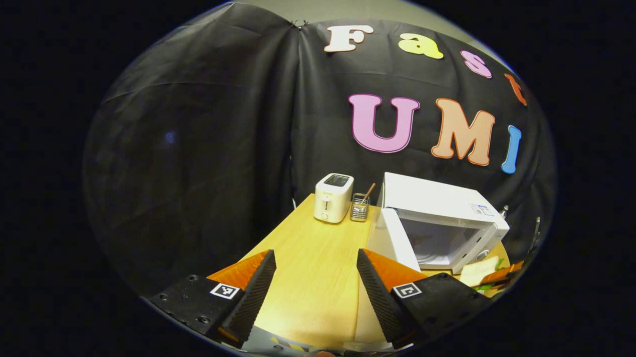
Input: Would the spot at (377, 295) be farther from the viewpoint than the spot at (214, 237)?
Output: No
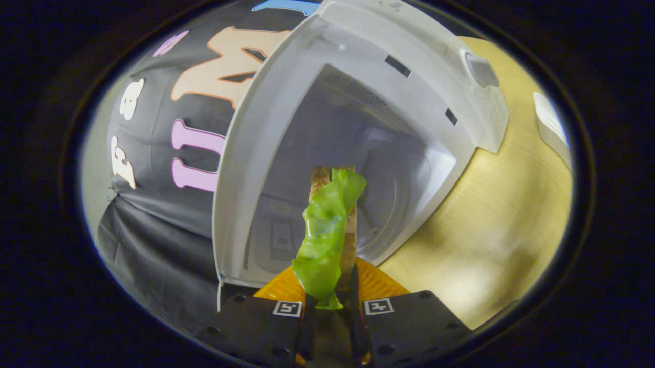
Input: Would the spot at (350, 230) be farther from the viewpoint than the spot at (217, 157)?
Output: No
